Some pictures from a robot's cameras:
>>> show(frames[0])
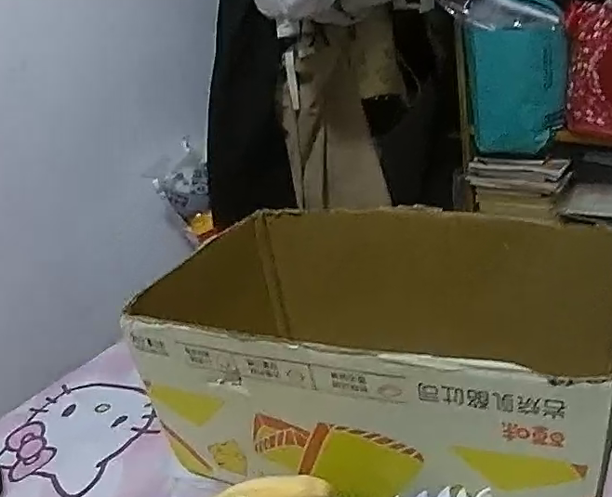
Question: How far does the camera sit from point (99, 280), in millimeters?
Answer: 1254

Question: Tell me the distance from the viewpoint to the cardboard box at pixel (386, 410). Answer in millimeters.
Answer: 220

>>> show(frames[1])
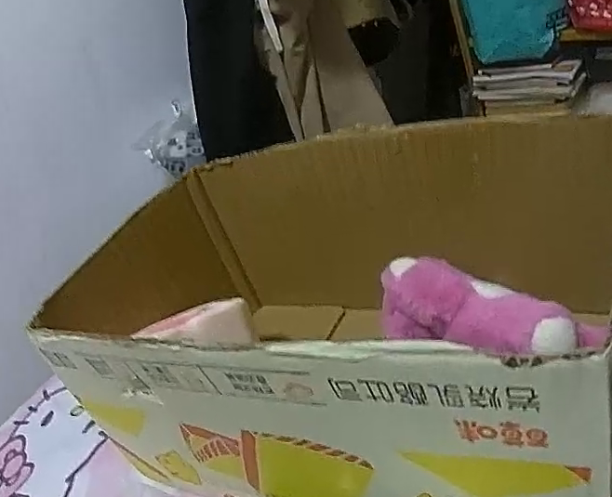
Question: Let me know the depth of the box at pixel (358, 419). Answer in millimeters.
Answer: 155

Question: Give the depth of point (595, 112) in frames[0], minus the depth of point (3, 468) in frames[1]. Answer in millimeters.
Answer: 543

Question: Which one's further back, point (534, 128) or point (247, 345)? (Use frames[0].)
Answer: point (534, 128)

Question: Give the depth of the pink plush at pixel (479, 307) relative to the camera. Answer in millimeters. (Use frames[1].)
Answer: 214

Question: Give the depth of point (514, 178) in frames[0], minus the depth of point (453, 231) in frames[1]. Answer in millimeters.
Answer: 785

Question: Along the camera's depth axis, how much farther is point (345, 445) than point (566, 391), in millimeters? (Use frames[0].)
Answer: 66

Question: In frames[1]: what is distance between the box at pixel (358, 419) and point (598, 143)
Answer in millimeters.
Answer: 150

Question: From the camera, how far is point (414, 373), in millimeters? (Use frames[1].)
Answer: 132

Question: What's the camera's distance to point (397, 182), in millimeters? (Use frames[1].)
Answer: 272

